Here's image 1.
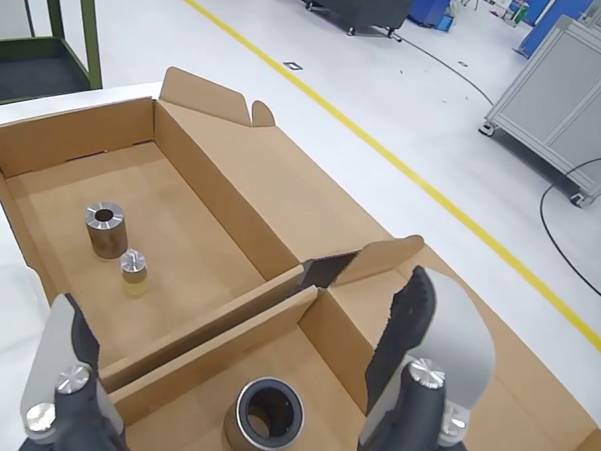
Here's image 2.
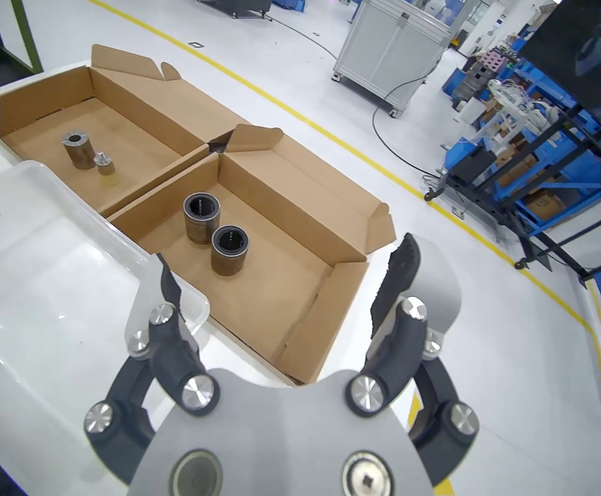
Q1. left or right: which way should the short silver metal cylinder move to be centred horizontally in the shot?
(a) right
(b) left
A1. (a) right

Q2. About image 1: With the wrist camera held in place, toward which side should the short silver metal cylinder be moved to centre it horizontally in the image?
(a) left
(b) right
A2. (b) right

